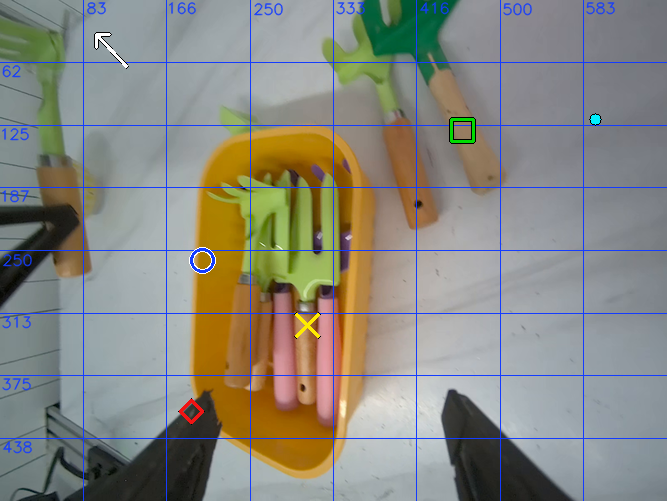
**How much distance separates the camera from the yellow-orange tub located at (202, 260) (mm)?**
Roughly 263 mm from the viewpoint.

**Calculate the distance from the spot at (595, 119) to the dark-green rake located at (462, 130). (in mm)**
The distance is about 79 mm.

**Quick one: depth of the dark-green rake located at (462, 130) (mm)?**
Somewhere near 199 mm.

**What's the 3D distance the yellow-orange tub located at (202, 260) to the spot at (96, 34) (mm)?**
Close to 564 mm.

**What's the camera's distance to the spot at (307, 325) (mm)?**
I'd estimate 253 mm.

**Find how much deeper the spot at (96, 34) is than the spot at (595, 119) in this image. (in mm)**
344 mm farther.

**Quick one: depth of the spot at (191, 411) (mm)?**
It's roughly 82 mm from the lens.

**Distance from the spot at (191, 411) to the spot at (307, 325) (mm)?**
173 mm or so.

